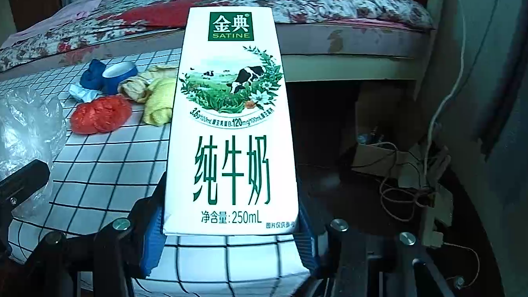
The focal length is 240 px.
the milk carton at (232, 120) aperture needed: 4.9 cm.
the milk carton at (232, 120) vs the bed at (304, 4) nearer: The milk carton.
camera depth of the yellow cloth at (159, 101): 33.5 cm.
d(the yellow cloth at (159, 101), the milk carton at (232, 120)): 25.6 cm.
